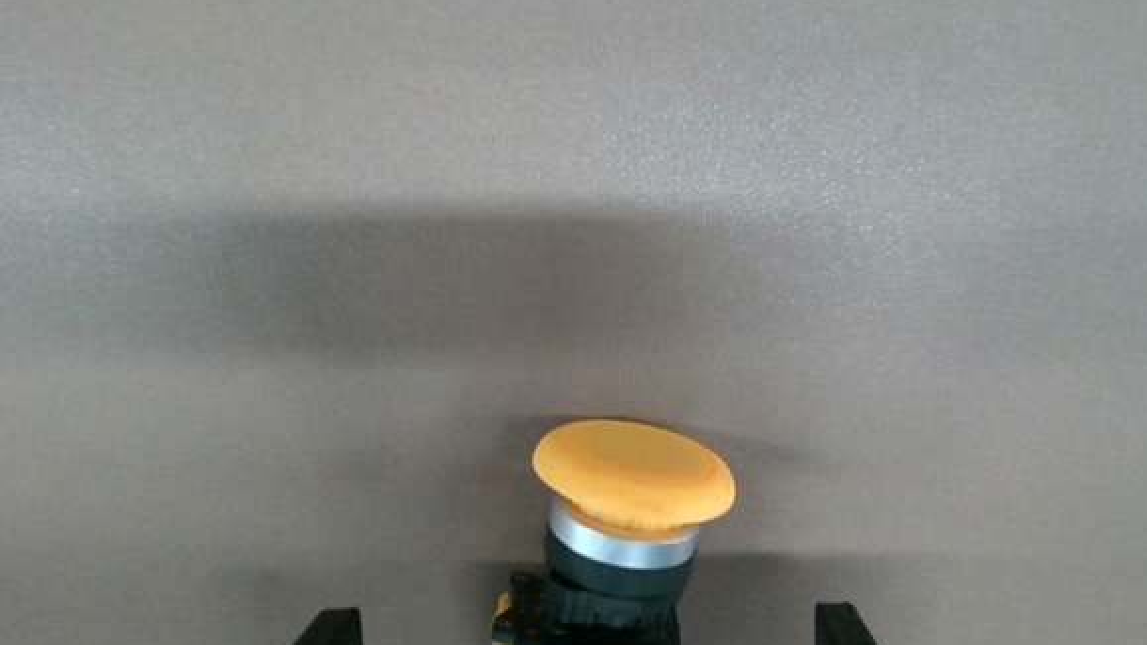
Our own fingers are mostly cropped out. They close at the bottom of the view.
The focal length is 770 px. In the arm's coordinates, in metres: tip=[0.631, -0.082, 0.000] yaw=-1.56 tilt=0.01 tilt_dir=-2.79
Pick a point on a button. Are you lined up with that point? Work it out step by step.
Button: at (614, 608)
Spot straight below the gripper: (588, 620)
Gap right in the image ≈ 0.006 m
Gap up in the image ≈ 0.011 m
Image right, in the arm's axes = (cos(yaw), sin(yaw)) = (cos(-1.56), sin(-1.56)) = (0.011, -1.000)
Image up, in the arm's axes = (-sin(yaw), cos(yaw)) = (1.000, 0.011)
Move = gap right × image right + gap up × image up = 0.006 × (0.011, -1.000) + 0.011 × (1.000, 0.011) = (0.011, -0.006) m
Target = tip + move = (0.631, -0.082) + (0.011, -0.006) = (0.642, -0.088) m
Distance to move = √(0.011² + (-0.006)²) = 0.013 m
Lined up (within 0.02 m)? 0.013 < 0.02, so yes
